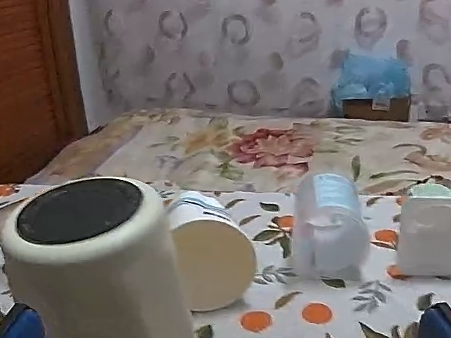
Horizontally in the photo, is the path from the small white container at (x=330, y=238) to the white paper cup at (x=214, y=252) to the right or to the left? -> left
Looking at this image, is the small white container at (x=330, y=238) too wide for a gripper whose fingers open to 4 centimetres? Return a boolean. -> true
